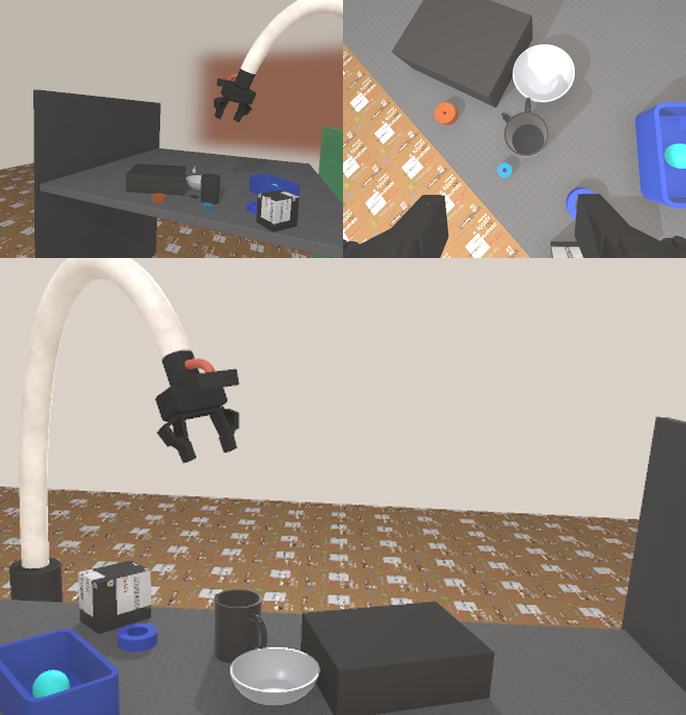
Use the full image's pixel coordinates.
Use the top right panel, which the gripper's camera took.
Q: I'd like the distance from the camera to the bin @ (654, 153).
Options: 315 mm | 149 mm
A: 315 mm
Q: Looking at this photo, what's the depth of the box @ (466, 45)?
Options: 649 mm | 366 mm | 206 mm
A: 366 mm
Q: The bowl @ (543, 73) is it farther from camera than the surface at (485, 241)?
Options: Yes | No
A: No
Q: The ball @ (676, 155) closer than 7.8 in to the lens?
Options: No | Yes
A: No
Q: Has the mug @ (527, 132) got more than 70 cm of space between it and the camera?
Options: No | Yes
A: No
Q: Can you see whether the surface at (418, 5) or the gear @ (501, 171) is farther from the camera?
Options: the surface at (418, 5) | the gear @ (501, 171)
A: the surface at (418, 5)
